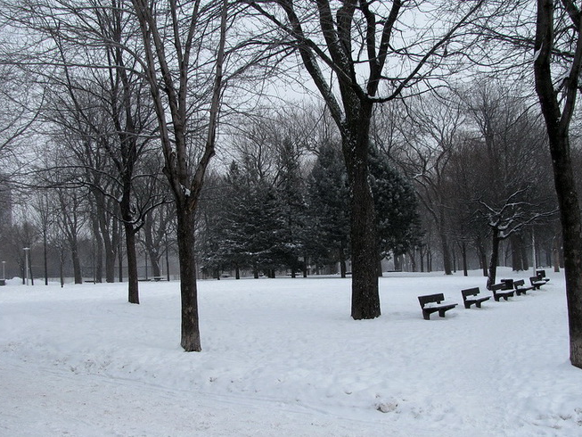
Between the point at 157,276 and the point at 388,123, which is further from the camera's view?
the point at 157,276

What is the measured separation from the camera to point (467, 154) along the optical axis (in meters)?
34.1

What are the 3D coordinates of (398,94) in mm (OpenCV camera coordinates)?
(2404, -2772, 11534)

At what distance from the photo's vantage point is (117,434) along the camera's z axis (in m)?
5.48

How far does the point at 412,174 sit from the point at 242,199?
1359cm

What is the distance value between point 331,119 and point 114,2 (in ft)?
82.7

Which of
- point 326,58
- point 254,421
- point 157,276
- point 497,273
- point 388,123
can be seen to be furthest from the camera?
point 157,276

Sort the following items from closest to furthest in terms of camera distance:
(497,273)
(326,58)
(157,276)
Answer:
(326,58), (497,273), (157,276)

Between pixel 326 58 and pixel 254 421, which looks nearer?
pixel 254 421

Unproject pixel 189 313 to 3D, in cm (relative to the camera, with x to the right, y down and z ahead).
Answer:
(-183, 171, 931)

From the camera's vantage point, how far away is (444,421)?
19.2 ft

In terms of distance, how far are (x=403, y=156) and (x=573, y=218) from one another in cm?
3957

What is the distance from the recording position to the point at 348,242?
36.2 meters

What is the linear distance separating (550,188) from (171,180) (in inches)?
1134

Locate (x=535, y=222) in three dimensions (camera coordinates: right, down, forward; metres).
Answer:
(13.15, 0.21, 27.93)

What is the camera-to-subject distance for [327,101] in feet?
42.5

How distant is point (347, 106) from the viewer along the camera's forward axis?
12.8 m

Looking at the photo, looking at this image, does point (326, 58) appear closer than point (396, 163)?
Yes

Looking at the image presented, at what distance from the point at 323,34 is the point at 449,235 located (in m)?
30.6

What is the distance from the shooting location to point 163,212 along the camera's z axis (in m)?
50.1

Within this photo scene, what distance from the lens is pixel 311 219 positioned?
124 feet

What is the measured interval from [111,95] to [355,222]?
775 centimetres

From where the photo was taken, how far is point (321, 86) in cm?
1318
